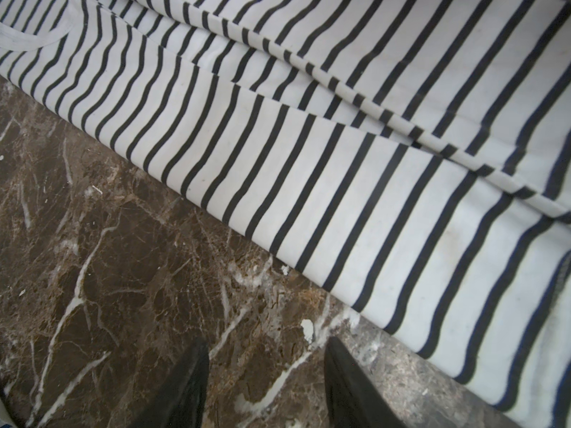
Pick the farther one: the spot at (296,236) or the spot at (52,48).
the spot at (52,48)
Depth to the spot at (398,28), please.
15.8 centimetres
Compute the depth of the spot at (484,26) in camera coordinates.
15.0 centimetres
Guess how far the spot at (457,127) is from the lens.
14.5 centimetres
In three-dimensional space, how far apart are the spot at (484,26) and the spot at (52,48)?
33.5 centimetres
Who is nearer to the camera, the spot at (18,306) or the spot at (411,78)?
the spot at (411,78)
